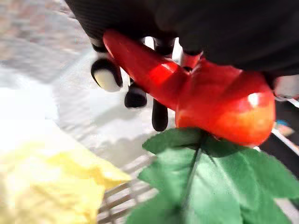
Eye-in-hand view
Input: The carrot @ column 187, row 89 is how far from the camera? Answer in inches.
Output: 3.5
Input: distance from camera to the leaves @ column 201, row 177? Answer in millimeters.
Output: 75
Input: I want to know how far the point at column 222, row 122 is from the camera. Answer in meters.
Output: 0.074
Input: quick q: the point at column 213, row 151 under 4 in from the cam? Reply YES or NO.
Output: YES
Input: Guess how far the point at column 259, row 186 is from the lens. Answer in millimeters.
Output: 77
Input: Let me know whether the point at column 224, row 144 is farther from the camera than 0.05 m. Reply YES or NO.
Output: YES
